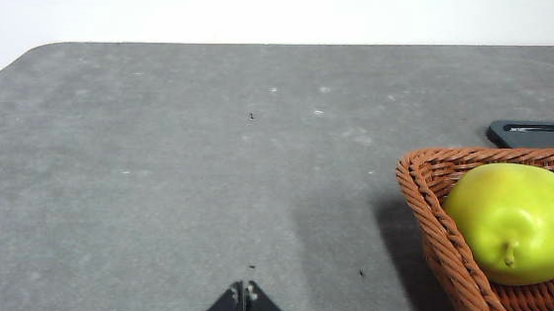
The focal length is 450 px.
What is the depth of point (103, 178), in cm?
39.8
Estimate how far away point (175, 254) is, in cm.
31.6
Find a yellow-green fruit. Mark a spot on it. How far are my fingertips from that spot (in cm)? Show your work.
Where the fingertips would meet: at (244, 296), depth ≈ 13.3 cm
Yellow-green fruit: at (506, 219), depth ≈ 23.7 cm
Forward = object depth − fingertip depth = 23.7 − 13.3 = 10.4 cm
Right of the fingertips ≈ 13.7 cm
Down from the fingertips ≈ -2.0 cm
Total distance = √(forward² + right² + down²) = √(10.4² + 13.7² + (-2.0)²) = 17.3 cm
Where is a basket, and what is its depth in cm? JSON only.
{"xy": [444, 255], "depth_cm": 22.8}
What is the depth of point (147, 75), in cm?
60.9
